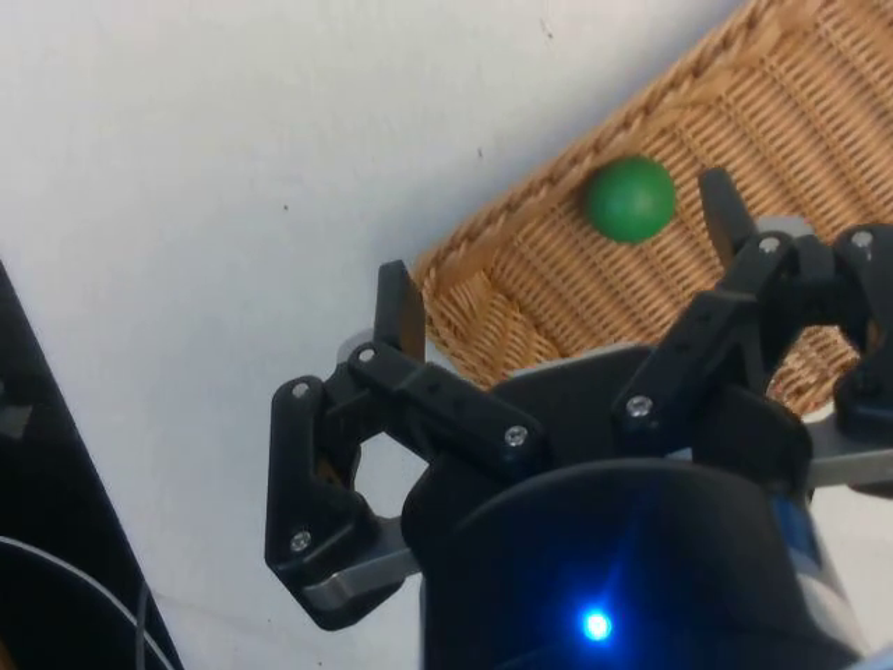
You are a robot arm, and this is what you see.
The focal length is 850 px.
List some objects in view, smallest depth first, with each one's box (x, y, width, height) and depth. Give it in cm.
- green ball: [585, 156, 90, 87], 40.1 cm
- brown wicker basket: [416, 0, 477, 413], 41.0 cm

